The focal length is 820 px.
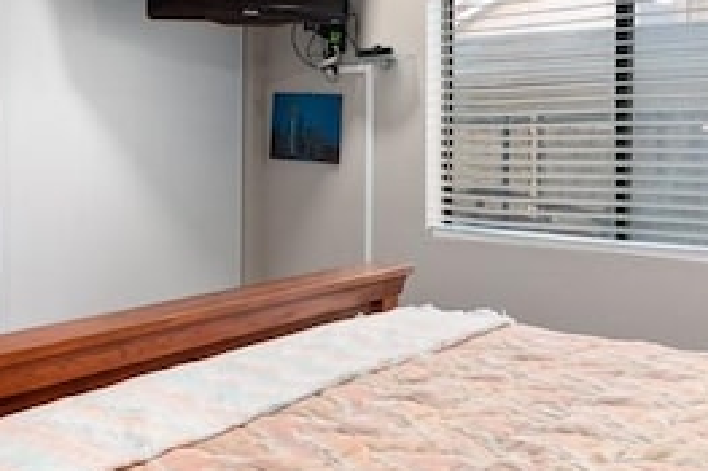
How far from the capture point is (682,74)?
2.90 m

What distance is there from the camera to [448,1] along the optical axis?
3.41m

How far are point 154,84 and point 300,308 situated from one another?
1658mm

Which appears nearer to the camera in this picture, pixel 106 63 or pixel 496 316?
pixel 496 316

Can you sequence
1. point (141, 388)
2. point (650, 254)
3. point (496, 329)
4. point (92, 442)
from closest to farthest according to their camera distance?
point (92, 442) → point (141, 388) → point (496, 329) → point (650, 254)

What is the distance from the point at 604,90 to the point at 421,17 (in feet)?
2.70

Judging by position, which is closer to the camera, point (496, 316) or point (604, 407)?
point (604, 407)

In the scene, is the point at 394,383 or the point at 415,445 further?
the point at 394,383

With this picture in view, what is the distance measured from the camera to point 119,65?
340 centimetres

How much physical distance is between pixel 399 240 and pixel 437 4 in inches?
40.4

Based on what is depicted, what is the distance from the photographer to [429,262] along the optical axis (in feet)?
11.5

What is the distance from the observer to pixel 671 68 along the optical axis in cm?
292

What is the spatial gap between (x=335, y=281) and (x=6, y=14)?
5.45 feet

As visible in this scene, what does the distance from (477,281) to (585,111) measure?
80 cm

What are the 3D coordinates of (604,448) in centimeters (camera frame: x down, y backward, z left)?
(37, -146, -44)

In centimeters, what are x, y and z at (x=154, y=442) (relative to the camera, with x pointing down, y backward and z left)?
(34, -140, 33)

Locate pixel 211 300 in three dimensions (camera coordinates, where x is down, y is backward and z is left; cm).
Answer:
(16, -209, 36)

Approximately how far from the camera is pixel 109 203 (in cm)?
344

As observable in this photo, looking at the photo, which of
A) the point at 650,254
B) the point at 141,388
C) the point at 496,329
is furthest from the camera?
the point at 650,254

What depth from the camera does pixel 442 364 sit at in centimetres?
197

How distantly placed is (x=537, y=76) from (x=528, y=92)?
7cm

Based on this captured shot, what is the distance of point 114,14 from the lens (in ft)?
11.0

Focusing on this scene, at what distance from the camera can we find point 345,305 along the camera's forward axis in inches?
100
